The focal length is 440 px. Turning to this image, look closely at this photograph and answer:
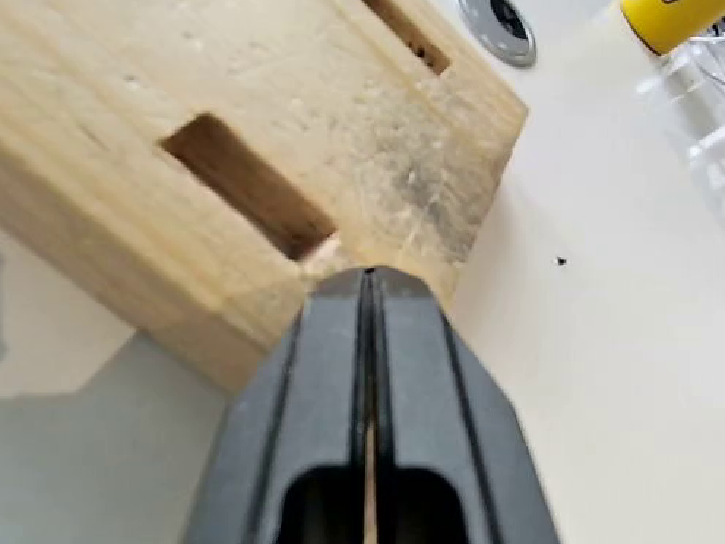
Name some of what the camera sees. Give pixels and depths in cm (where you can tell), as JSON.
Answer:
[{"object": "white table", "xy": [643, 332]}, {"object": "pale slotted wooden seat board", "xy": [104, 27], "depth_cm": 8.5}]

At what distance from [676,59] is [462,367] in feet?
1.691

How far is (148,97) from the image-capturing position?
0.279 feet

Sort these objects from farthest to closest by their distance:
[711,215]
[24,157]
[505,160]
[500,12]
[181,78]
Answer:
1. [711,215]
2. [500,12]
3. [505,160]
4. [181,78]
5. [24,157]

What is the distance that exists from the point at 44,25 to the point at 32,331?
0.184 ft

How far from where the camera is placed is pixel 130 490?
0.082 metres

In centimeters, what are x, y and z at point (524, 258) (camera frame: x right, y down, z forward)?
(6.3, -0.5, 17.3)

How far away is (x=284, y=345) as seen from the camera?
7.5 centimetres

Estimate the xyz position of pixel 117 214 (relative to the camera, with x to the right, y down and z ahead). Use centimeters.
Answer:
(-4.2, -1.0, 7.5)

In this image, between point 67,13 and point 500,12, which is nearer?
point 67,13

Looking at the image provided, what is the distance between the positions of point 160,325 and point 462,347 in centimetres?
5.9

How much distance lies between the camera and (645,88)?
13.57 inches

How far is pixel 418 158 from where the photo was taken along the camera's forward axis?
12.2cm

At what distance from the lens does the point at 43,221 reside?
0.078m

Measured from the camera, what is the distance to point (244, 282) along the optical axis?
0.085 m

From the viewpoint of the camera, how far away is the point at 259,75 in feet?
0.338

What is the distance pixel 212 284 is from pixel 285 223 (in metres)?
0.028

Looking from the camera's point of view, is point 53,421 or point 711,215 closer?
point 53,421
